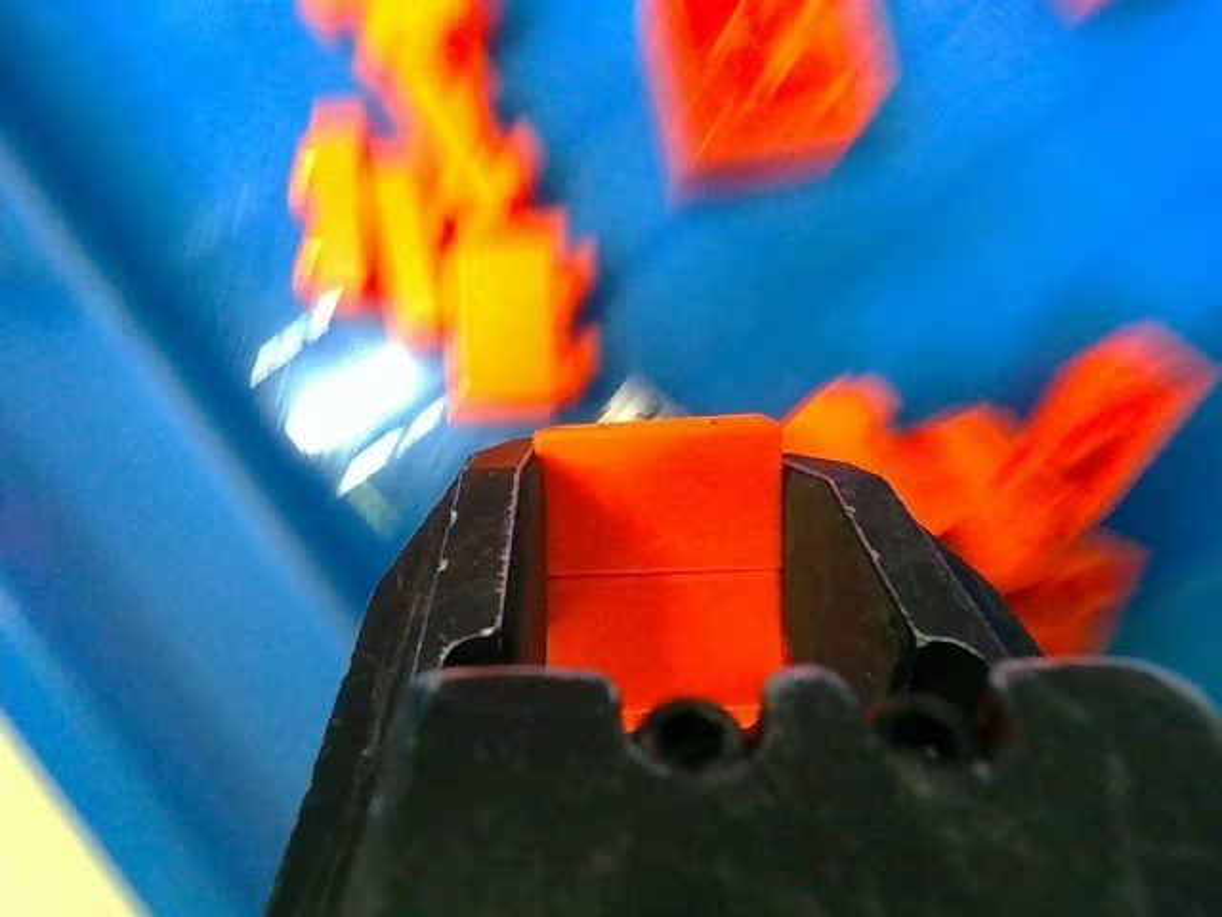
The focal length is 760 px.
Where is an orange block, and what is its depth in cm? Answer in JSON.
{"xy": [676, 495], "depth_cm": 10.3}
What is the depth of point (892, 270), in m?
0.15
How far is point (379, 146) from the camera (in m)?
0.15
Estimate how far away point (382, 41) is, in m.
0.14
